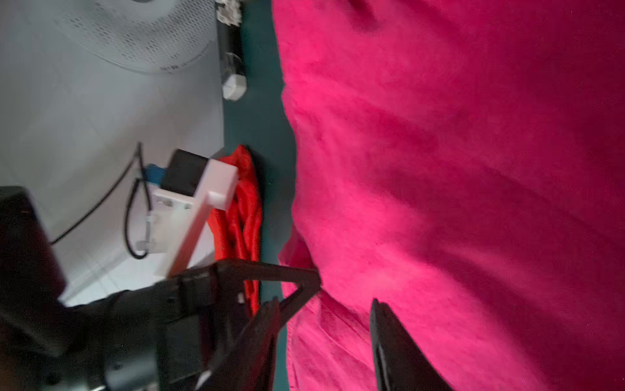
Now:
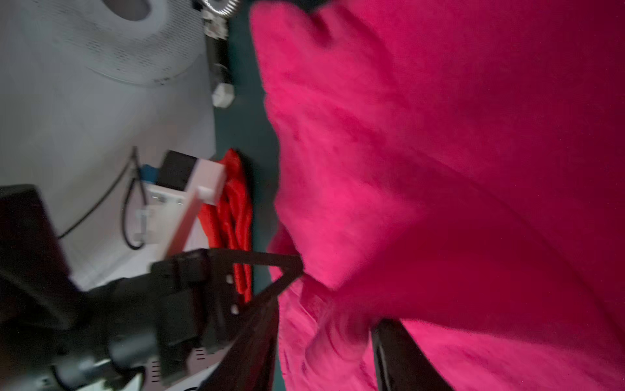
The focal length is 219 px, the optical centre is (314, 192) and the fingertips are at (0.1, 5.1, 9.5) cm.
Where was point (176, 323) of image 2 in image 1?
[180, 357]
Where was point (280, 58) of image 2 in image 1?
[305, 46]
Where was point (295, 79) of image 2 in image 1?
[322, 71]
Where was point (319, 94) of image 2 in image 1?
[350, 89]
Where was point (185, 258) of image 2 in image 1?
[192, 278]
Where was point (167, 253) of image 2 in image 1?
[173, 265]
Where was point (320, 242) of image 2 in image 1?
[341, 257]
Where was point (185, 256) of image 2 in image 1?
[192, 276]
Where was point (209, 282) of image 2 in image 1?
[218, 303]
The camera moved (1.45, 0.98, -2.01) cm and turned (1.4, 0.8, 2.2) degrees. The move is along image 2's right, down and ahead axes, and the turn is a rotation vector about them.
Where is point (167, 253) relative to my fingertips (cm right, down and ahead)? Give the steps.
Same point in image 1: (173, 265)
Lens distortion: small
With the camera's turn undone = (173, 265) rotated by (-1.4, -0.8, -2.2) degrees = (170, 277)
Parallax in y = 277 − 253 = 24 px
Pixels from centre = 277 − 192 = 85 px
Depth = (focal length × move down − pixels from centre × move ahead) / parallax = (219 × 0.98 − 85 × (-2.01)) / 24 = (214.62 − (-170.85)) / 24 = 385.47 / 24 = 16.1 cm
Right of the camera ≈ -10.8 cm
Down from the camera ≈ 4.2 cm
Offset = (right, down, depth) − fingertips = (-10.8, 4.2, 16.1) − (0.1, 5.1, 9.5) = (-10.9, -0.9, 6.6) cm
Is that point where the fingertips would close? no
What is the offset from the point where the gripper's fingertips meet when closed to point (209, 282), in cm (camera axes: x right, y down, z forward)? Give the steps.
Same point in image 1: (218, 303)
Lens distortion: small
With the camera's turn undone = (218, 303) rotated by (-1.4, -0.8, -2.2) degrees = (218, 314)
Parallax in y = 314 − 282 = 32 px
Pixels from centre = 314 − 192 = 122 px
Depth = (focal length × move down − pixels from centre × move ahead) / parallax = (219 × 0.98 − 122 × (-2.01)) / 32 = (214.62 − (-245.22)) / 32 = 459.84 / 32 = 14.4 cm
Right of the camera ≈ -6.9 cm
Down from the camera ≈ 5.5 cm
Offset = (right, down, depth) − fingertips = (-6.9, 5.5, 14.4) − (0.1, 5.1, 9.5) = (-7.0, 0.4, 4.9) cm
Is that point where the fingertips would close? no
